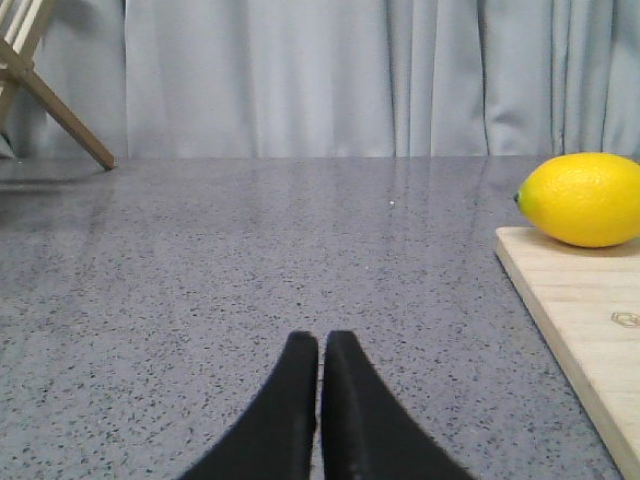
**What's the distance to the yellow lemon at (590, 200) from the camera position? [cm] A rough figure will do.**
34 cm

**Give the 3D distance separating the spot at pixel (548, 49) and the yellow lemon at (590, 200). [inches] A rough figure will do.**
15 in

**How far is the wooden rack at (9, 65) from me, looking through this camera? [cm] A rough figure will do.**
49 cm

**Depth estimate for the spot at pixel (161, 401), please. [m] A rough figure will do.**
0.26 m

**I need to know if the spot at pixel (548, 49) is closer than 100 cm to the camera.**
Yes

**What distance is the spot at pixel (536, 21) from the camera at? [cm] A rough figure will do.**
64 cm

